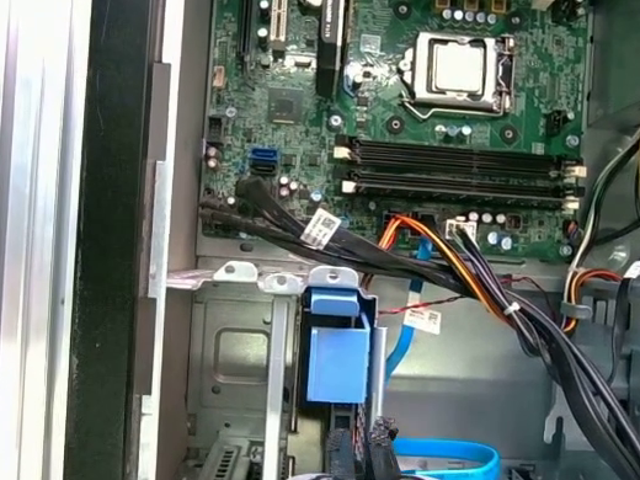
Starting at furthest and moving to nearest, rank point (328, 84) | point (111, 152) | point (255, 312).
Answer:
point (255, 312) → point (328, 84) → point (111, 152)

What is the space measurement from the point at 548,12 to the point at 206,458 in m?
0.359

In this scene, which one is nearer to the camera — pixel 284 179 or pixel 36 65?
pixel 284 179

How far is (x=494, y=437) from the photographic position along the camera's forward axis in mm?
331

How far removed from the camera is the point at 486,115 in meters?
0.318

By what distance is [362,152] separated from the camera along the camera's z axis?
0.304 meters

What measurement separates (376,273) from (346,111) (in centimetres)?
11.6

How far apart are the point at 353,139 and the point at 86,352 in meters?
0.202

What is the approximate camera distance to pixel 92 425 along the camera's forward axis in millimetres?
150

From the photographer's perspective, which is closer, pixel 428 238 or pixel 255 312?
pixel 428 238

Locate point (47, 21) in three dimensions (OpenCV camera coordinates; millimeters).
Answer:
(-180, -144, 327)

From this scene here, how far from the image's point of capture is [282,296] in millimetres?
174

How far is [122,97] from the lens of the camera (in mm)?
154

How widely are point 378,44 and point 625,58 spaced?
152 millimetres

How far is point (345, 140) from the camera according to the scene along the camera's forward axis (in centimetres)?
29.5

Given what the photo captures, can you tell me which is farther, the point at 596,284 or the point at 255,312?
the point at 255,312

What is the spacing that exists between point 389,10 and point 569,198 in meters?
0.166

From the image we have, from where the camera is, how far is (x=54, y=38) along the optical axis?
0.327 metres

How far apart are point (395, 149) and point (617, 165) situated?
14.6 centimetres

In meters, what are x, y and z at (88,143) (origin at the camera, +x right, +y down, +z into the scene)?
(-0.072, -0.030, 0.152)

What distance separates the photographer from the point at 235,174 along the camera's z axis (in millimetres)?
309

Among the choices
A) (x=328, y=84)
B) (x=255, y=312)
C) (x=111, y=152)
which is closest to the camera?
(x=111, y=152)

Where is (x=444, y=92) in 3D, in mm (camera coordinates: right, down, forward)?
(80, -94, 314)
